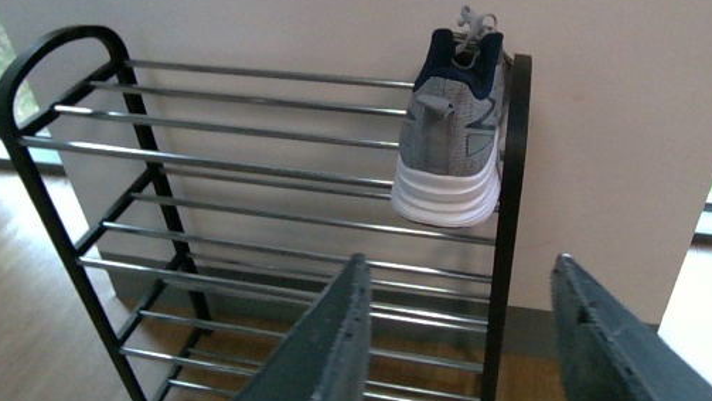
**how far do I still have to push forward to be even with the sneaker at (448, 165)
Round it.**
25 centimetres

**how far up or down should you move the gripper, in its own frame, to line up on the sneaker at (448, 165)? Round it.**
down: 13 centimetres

